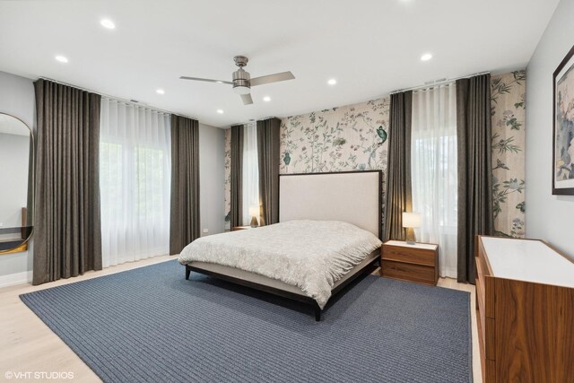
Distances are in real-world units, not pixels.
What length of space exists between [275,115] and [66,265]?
420 centimetres

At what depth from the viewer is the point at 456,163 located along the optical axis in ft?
11.6

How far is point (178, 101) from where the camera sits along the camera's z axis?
444 cm

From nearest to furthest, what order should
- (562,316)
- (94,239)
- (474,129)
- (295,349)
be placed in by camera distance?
(562,316)
(295,349)
(474,129)
(94,239)

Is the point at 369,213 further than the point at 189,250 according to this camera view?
Yes

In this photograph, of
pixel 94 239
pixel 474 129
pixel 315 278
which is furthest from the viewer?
pixel 94 239

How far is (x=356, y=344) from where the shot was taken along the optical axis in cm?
205

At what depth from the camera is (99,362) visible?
1859mm

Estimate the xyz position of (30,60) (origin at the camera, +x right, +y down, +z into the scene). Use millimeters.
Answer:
(-2969, -1513, 2998)

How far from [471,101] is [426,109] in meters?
0.57

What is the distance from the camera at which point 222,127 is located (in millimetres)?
6305

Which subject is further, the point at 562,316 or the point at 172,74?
the point at 172,74

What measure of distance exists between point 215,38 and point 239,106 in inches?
82.4

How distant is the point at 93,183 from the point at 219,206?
8.72 ft

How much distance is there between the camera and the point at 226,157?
20.8 feet

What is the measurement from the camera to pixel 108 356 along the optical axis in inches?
75.9

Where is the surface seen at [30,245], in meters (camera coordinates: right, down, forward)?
(-3.47, 0.73, 3.52)

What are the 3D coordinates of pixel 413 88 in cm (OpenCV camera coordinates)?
(188, -152, 383)

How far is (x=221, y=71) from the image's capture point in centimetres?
328

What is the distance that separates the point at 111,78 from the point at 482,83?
4.87m

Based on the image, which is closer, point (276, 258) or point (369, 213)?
point (276, 258)

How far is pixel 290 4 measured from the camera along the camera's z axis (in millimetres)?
2111

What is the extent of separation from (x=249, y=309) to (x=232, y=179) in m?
3.69
